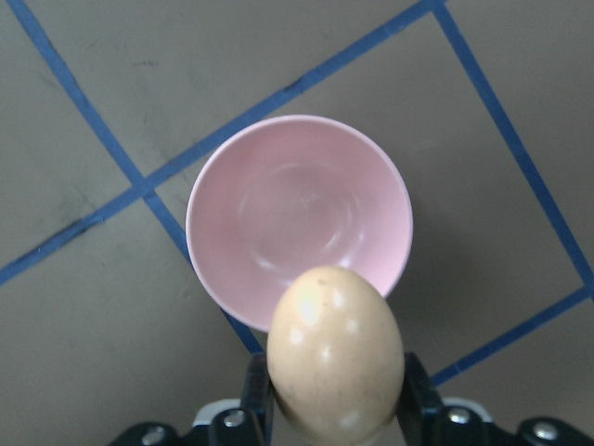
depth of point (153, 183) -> about 305 millimetres
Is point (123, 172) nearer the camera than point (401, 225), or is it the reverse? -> point (401, 225)
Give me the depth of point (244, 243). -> about 299 millimetres
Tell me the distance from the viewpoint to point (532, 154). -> about 303 millimetres
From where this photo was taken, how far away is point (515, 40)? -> about 294 millimetres
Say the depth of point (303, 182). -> about 297 millimetres
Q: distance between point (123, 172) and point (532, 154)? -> about 289 millimetres
